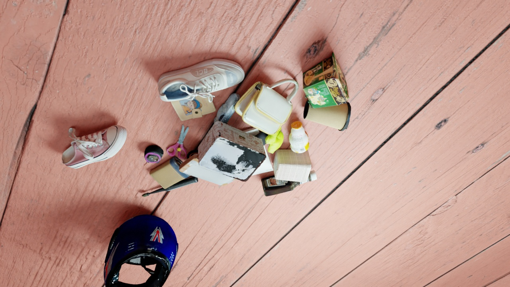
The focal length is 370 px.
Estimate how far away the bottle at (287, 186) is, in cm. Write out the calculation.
Edges: (262, 187), (316, 175)
Physical span across the line of sight ≈ 19.7 cm
Span in the image = √((316 - 262)² + (187 - 175)²) = 55 px
Depth = focal length × physical span / span in the image = 370 × 19.7 / 55 = 132.5 cm
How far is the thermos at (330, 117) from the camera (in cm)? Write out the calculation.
Edges: (303, 114), (350, 116)
Physical span across the line of sight ≈ 14.4 cm
Span in the image = √((350 - 303)² + (116 - 114)²) = 47 px
Depth = focal length × physical span / span in the image = 370 × 14.4 / 47 = 113.4 cm
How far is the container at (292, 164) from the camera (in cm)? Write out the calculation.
Edges: (273, 166), (311, 166)
Physical span across the line of sight ≈ 13.1 cm
Span in the image = 311 - 273 = 38 px
Depth = focal length × physical span / span in the image = 370 × 13.1 / 38 = 127.6 cm
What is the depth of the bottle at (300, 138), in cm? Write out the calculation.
Edges: (295, 121), (301, 153)
Physical span across the line of sight ≈ 10.6 cm
Span in the image = √((301 - 295)² + (153 - 121)²) = 33 px
Depth = focal length × physical span / span in the image = 370 × 10.6 / 33 = 118.8 cm
